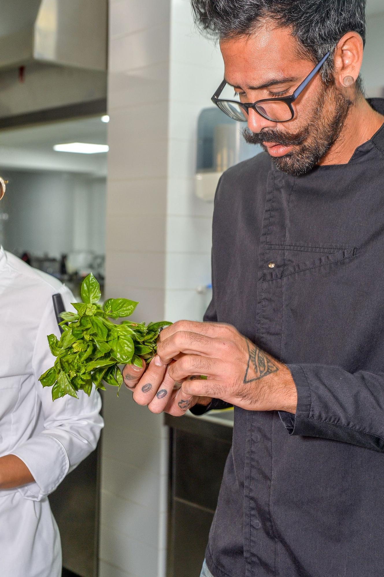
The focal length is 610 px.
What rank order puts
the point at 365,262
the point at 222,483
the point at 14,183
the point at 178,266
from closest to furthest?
the point at 365,262
the point at 222,483
the point at 178,266
the point at 14,183

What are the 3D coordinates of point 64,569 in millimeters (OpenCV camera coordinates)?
(-522, 1146, 2494)

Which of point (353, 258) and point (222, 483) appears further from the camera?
point (222, 483)

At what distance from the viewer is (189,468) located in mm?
2078

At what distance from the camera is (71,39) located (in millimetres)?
2561

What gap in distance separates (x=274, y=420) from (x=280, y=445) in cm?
4

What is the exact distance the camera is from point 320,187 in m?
1.08

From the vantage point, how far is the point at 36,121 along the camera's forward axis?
3.01 meters

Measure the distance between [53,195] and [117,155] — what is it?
4.00ft

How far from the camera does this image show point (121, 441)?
7.87 feet

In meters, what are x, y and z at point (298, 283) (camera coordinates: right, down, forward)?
(0.19, -0.01, 1.07)

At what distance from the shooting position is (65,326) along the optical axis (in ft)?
3.29

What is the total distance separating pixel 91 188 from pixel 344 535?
2511mm

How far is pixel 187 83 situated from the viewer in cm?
217

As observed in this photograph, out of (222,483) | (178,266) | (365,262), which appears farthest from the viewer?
(178,266)

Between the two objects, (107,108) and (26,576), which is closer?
(26,576)

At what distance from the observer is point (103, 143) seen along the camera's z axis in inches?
113

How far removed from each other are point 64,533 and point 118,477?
0.29 metres

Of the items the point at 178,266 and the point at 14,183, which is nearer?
the point at 178,266

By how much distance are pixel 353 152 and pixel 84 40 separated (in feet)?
6.06

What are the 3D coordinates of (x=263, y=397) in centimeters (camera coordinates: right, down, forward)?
(10, 16, 87)

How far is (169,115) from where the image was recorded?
214 centimetres

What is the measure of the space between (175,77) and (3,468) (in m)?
1.49
